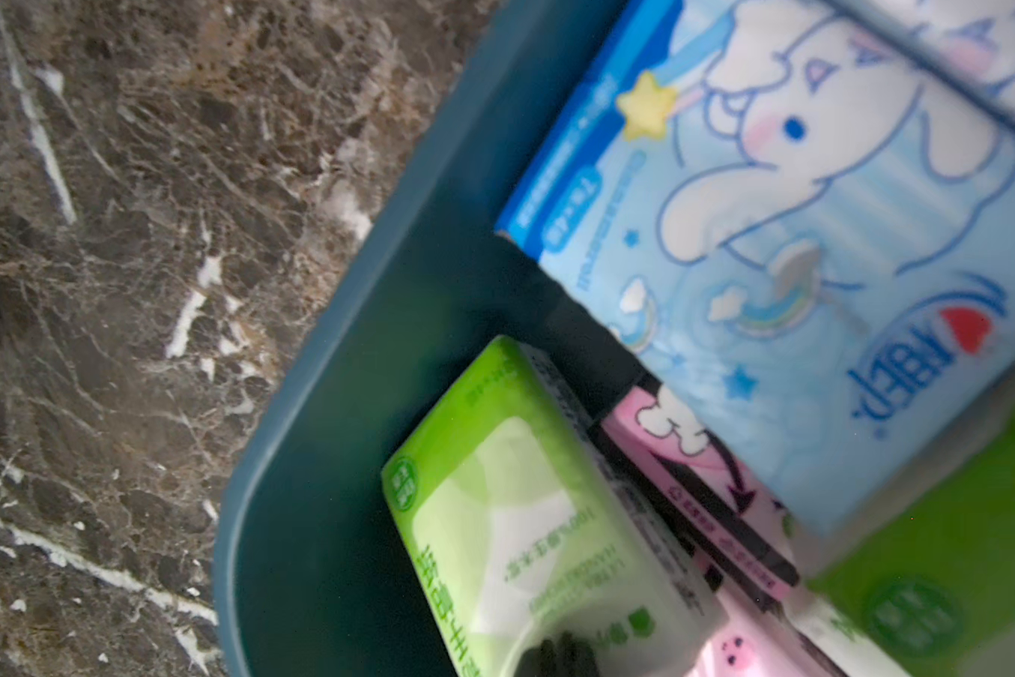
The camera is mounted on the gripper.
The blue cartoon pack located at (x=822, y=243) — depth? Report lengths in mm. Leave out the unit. 74
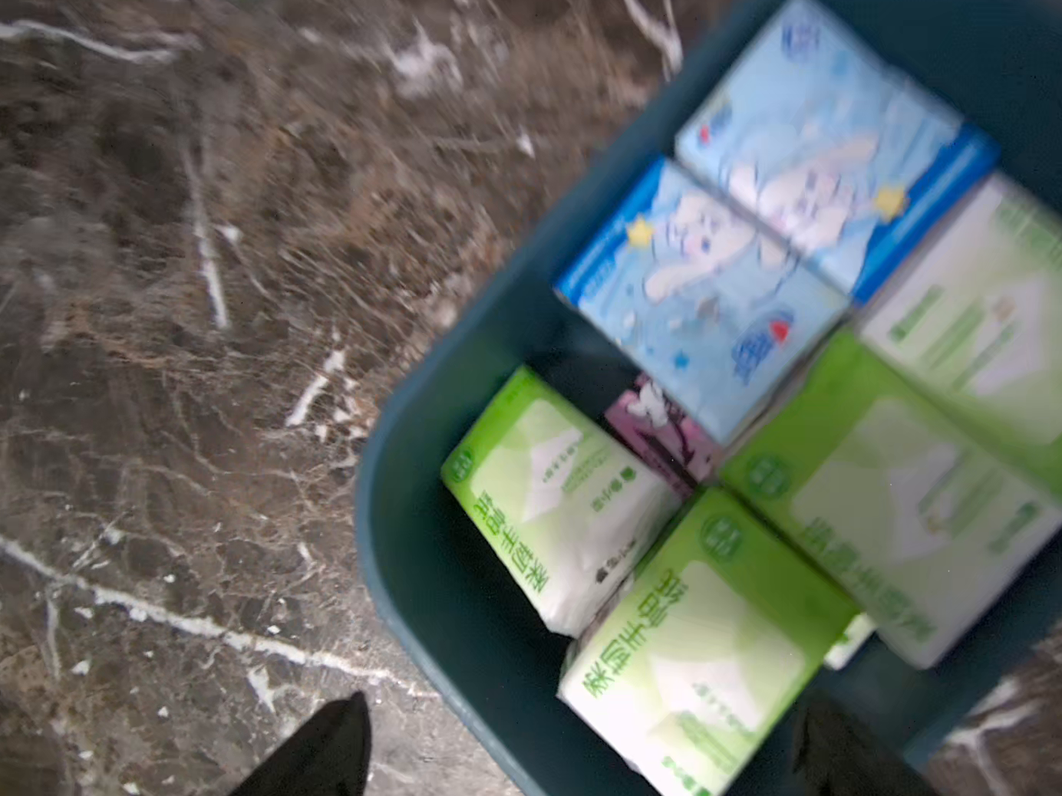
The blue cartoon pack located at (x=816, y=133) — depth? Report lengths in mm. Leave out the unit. 150
